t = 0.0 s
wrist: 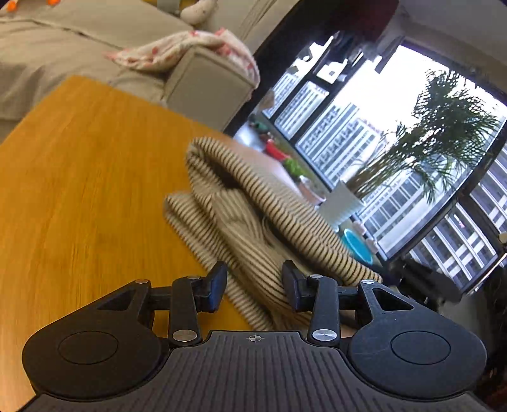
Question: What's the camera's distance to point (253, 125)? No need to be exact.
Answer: It's 334 centimeters away.

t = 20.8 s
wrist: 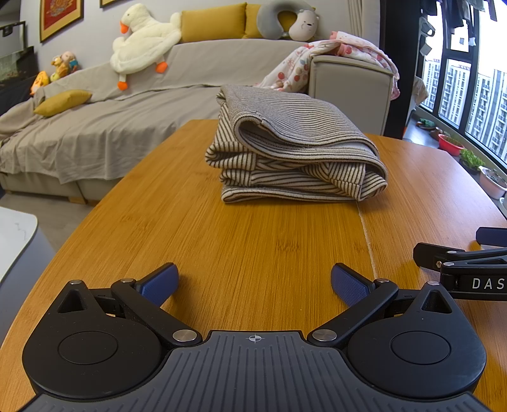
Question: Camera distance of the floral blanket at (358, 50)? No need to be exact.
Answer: 59 centimeters or so.

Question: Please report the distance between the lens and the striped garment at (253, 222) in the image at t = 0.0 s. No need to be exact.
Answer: The camera is 16 centimeters from the striped garment at (253, 222) in the image at t = 0.0 s.

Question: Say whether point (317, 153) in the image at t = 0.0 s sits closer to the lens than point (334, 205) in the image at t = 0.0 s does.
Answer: Nope

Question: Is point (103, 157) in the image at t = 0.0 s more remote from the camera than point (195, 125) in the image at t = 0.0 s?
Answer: Nope

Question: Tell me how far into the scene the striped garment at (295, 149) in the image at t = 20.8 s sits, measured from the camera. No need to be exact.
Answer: Close to 19 centimeters.

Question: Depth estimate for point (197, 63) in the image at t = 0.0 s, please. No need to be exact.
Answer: Estimated at 59 centimeters.

